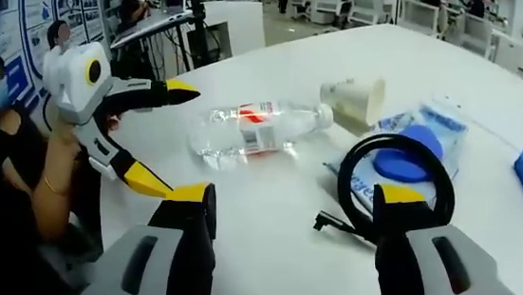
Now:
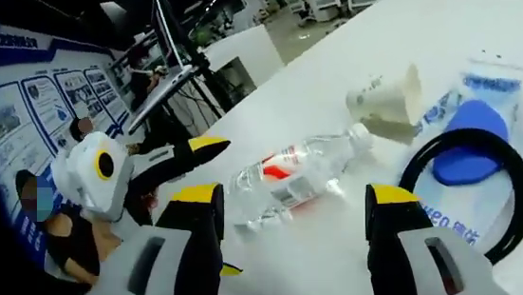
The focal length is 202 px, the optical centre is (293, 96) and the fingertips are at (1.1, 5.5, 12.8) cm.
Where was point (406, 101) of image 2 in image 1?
[369, 104]
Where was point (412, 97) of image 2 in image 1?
[374, 103]
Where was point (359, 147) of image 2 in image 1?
[321, 123]
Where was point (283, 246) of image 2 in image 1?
[232, 184]
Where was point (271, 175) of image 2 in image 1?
[247, 117]
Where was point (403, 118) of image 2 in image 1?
[362, 116]
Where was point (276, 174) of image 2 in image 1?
[251, 118]
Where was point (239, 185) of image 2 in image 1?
[215, 119]
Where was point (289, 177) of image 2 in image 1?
[262, 123]
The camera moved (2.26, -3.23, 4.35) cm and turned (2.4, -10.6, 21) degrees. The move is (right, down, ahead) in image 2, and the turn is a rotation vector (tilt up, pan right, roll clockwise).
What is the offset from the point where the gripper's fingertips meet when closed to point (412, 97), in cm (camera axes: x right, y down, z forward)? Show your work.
In image 1: (374, 103)
Lens distortion: too large to triangulate
Depth ≈ 19.7 cm
Right of the camera ≈ 13.2 cm
Down from the camera ≈ 0.1 cm
Offset = (right, down, depth) - fingertips = (13.2, 0.1, 19.7) - (1.1, 5.5, 12.8) = (12.1, -5.4, 6.9) cm
Would closing now pinch that exact spot? no
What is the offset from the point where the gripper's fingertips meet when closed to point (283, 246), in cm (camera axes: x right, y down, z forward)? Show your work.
In image 1: (232, 184)
Lens distortion: too large to triangulate
Depth ≈ 16.5 cm
Right of the camera ≈ -1.1 cm
Down from the camera ≈ 15.4 cm
Offset = (right, down, depth) - fingertips = (-1.1, 15.4, 16.5) - (1.1, 5.5, 12.8) = (-2.2, 9.9, 3.7) cm
Would closing now pinch that exact spot? no
